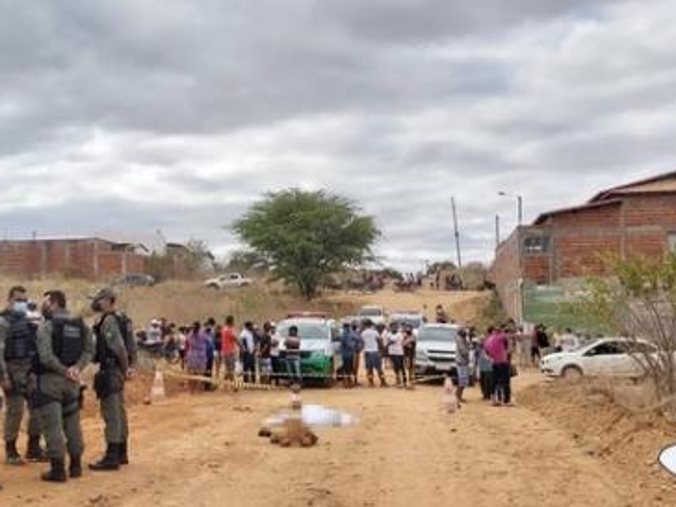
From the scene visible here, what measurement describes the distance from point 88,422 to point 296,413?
11.0 ft

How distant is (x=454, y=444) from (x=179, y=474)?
437 cm

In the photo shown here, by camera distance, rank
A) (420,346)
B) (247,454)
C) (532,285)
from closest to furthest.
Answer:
(247,454)
(420,346)
(532,285)

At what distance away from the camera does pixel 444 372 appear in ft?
93.8

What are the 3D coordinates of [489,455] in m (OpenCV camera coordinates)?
(1.80, 2.41, 12.65)

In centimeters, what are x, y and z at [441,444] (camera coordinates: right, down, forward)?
(132, 246, 1363)

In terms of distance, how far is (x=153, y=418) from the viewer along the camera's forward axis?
16.9m

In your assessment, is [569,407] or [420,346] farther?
[420,346]

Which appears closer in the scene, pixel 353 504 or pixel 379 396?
pixel 353 504

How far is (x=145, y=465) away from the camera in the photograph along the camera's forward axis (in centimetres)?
1119

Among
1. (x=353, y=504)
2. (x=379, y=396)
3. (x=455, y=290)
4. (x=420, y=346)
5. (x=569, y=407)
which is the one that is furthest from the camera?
(x=455, y=290)

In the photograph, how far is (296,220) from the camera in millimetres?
64018

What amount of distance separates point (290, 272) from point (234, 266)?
20.6ft

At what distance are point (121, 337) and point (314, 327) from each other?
1693 centimetres

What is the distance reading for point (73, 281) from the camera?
61355 millimetres

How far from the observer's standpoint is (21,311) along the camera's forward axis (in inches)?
440

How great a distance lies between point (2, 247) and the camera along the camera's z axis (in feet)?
219

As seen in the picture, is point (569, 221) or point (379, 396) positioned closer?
point (379, 396)

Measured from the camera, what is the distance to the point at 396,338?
87.8 feet

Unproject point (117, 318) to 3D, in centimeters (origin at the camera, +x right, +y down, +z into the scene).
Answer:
(-237, 70, 1130)

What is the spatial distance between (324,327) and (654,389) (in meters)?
12.7

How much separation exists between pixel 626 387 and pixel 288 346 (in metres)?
9.55

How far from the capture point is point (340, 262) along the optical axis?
6506cm
